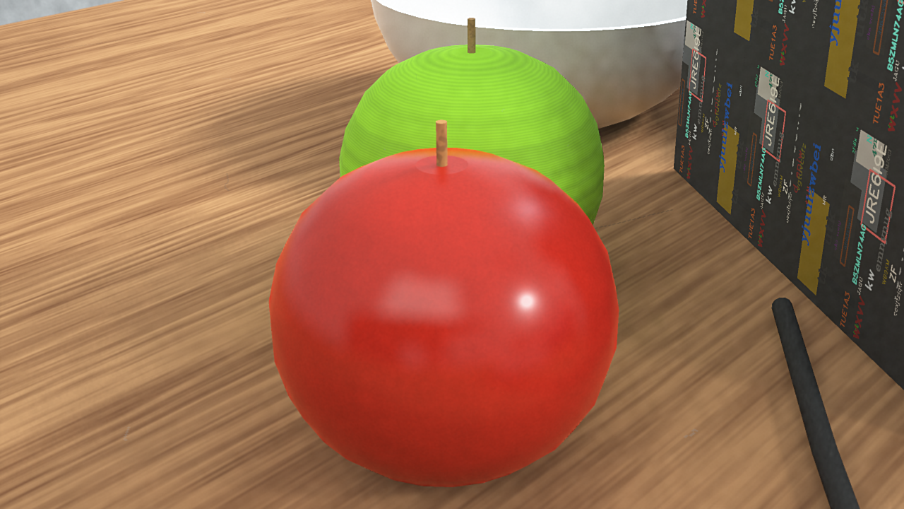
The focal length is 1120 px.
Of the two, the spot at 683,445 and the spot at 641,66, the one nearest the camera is the spot at 683,445.
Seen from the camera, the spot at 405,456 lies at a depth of 24 centimeters.
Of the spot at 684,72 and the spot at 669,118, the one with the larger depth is the spot at 669,118.
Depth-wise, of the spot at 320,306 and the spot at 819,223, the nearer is the spot at 320,306.
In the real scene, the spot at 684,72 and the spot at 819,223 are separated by 11 centimeters, point to point.
